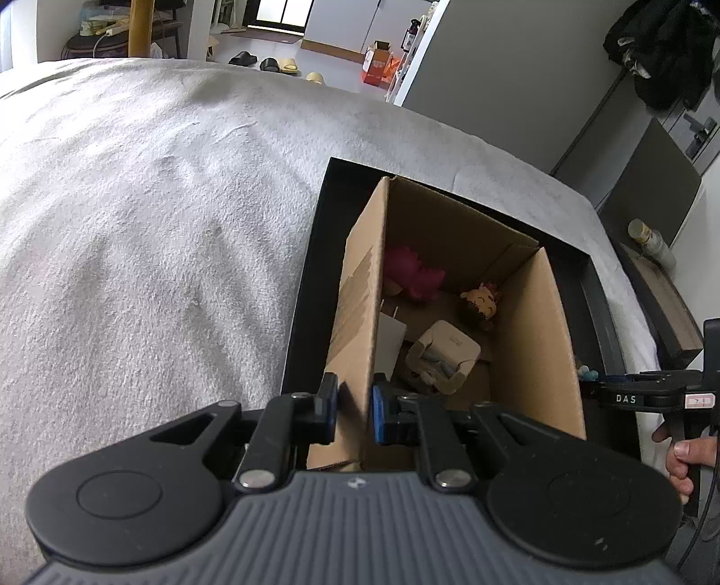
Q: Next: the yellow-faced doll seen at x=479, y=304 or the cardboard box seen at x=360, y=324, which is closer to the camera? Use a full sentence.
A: Of the cardboard box seen at x=360, y=324 and the yellow-faced doll seen at x=479, y=304, the one nearer the lens is the cardboard box.
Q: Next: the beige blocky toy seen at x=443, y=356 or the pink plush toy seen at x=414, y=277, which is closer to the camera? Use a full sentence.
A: Of the pink plush toy seen at x=414, y=277 and the beige blocky toy seen at x=443, y=356, the one nearer the lens is the beige blocky toy.
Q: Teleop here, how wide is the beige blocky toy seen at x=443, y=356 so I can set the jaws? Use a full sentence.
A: The width of the beige blocky toy seen at x=443, y=356 is 4.3 centimetres.
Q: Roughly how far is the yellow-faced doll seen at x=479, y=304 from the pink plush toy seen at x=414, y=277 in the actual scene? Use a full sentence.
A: In the real scene, the yellow-faced doll seen at x=479, y=304 and the pink plush toy seen at x=414, y=277 are separated by 6.6 centimetres, point to point.
